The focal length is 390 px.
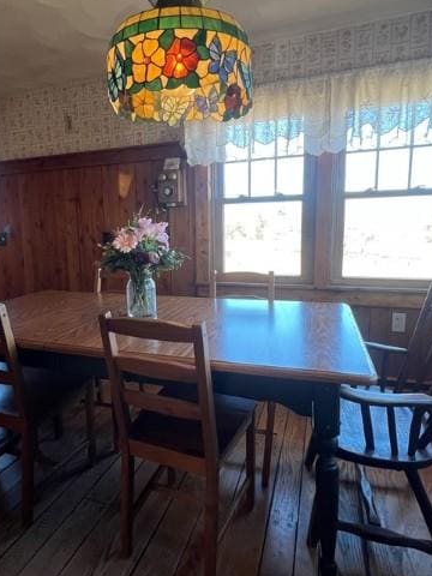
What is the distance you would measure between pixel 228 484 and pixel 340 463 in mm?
627

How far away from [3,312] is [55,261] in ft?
7.28

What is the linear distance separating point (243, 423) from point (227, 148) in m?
2.10

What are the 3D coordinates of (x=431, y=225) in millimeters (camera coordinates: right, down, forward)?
(1423, -425, 2780)

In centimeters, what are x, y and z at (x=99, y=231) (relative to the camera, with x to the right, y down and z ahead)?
(-105, -50, 337)

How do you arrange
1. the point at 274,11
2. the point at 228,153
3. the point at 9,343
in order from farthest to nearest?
the point at 228,153
the point at 274,11
the point at 9,343

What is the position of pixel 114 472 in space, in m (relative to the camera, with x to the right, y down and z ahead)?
(-0.52, 0.93, 1.97)

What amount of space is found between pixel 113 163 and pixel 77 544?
2690mm

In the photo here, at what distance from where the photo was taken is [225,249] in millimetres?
3182

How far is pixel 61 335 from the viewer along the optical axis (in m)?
1.62

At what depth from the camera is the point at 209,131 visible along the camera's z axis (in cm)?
288

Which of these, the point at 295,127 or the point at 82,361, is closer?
the point at 82,361

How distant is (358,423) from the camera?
164 cm

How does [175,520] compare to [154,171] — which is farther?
[154,171]

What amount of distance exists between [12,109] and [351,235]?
10.5 ft

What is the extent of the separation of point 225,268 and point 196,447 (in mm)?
1915

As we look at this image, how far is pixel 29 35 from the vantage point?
2.44 meters

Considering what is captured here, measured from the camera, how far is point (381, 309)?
2.83 m

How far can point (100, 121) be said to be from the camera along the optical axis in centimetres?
324

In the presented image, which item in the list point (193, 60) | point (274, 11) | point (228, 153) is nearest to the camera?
point (193, 60)

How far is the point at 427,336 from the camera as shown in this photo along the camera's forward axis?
2.76 metres

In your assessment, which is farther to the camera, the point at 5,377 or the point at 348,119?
the point at 348,119

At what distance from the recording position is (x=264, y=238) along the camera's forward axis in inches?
121
